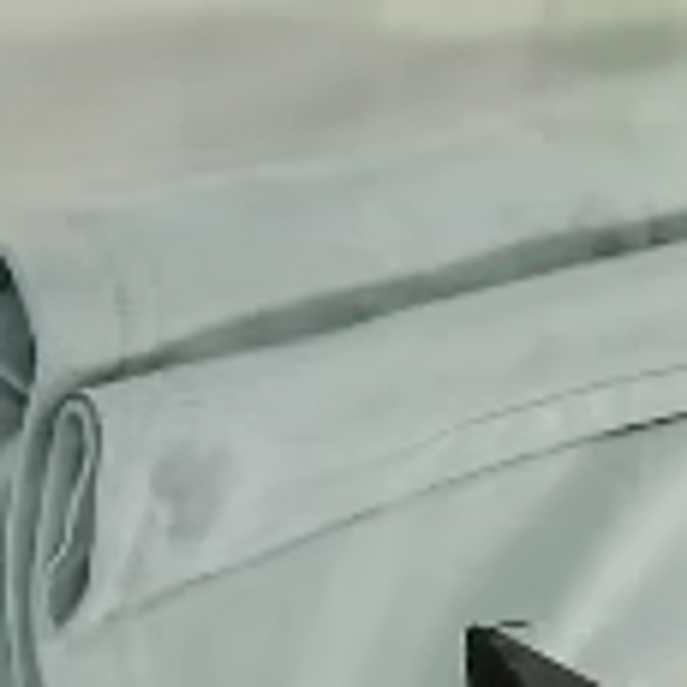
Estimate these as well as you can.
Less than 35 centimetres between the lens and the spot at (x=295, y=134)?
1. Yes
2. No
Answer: 1
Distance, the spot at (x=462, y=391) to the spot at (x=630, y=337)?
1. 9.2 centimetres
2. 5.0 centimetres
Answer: 2
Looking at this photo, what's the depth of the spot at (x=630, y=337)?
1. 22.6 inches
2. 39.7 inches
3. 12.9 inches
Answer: 3
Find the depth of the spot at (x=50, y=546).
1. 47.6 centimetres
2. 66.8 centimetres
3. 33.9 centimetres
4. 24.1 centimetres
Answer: 4
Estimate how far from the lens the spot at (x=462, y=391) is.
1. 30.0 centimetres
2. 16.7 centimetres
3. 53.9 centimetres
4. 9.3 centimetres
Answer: 1
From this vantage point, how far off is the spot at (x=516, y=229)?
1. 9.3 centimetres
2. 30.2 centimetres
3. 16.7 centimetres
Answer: 2
